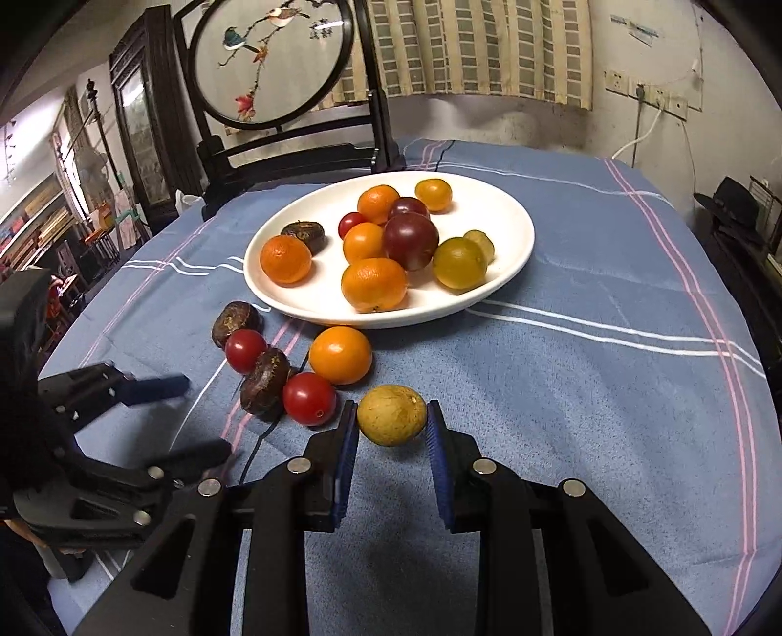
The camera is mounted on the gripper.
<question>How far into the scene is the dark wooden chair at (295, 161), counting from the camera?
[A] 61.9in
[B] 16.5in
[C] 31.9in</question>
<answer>[B] 16.5in</answer>
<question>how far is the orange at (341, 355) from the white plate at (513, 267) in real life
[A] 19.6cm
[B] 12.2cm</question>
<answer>[B] 12.2cm</answer>
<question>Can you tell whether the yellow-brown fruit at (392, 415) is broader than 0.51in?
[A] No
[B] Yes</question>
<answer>[B] Yes</answer>
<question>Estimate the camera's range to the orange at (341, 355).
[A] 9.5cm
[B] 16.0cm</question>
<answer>[B] 16.0cm</answer>
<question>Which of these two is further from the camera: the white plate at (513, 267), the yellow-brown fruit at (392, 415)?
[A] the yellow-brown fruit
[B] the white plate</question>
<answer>[B] the white plate</answer>
